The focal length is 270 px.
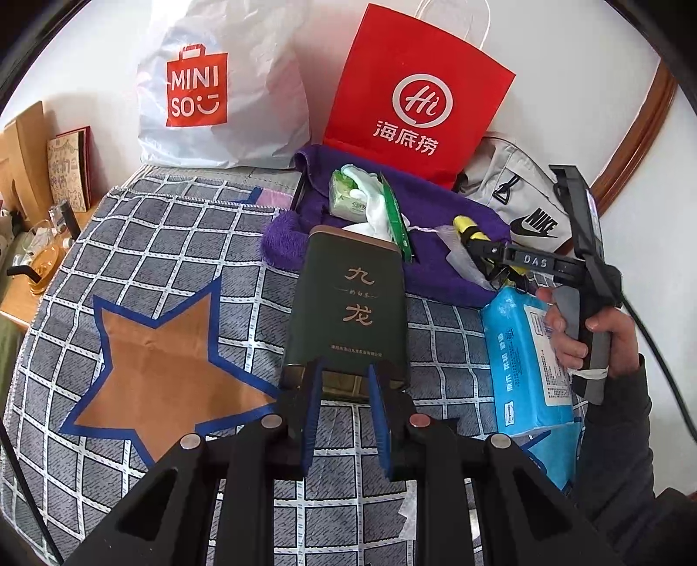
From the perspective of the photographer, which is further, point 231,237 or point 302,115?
point 302,115

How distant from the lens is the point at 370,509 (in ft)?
0.495

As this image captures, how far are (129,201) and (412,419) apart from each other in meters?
0.353

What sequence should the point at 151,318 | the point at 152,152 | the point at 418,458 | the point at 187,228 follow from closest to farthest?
the point at 418,458 → the point at 151,318 → the point at 187,228 → the point at 152,152

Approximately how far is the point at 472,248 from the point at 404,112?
0.211 meters

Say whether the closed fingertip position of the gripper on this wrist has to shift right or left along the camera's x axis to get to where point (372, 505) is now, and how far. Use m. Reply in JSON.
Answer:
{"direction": "right", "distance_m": 0.021}

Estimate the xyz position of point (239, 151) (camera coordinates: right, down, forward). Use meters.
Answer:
(-0.130, -0.187, 0.274)

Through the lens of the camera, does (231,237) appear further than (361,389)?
Yes

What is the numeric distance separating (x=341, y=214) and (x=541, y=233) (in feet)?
1.385

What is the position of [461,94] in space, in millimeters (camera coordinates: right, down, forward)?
(160, -285, 258)

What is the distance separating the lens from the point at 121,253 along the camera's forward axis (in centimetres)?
19.8

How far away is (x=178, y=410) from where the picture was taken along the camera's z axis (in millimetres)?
151

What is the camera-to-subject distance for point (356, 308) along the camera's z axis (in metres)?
0.170

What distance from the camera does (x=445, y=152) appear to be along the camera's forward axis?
340 mm

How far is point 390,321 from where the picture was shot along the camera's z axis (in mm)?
173

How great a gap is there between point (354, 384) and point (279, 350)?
7.1cm

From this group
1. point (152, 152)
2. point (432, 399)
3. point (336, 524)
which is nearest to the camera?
point (336, 524)

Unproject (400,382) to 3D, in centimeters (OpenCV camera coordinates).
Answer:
(3.4, 4.8, 15.3)

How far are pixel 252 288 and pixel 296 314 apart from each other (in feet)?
0.260

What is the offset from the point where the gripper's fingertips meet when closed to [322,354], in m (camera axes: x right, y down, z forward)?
(-0.012, -0.006, 0.017)

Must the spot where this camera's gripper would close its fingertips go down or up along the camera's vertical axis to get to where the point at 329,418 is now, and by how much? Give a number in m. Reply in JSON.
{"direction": "down", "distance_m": 0.051}

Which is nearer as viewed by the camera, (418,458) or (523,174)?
(418,458)

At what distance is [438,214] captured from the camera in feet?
1.275

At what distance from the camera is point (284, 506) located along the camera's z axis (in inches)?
5.41

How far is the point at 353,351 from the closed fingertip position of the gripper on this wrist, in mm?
25

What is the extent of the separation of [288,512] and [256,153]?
0.369 m

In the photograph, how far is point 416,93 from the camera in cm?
26.7
